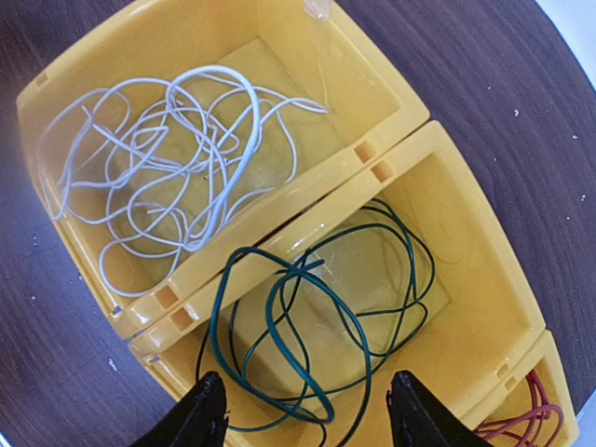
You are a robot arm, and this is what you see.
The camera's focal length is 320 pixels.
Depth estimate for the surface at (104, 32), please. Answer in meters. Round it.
0.10m.

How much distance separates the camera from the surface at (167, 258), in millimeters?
171mm.

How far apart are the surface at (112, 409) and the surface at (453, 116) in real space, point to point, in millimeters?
322mm.

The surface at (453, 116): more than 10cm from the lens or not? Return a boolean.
True

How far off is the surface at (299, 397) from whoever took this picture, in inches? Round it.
7in.

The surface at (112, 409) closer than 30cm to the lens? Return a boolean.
True

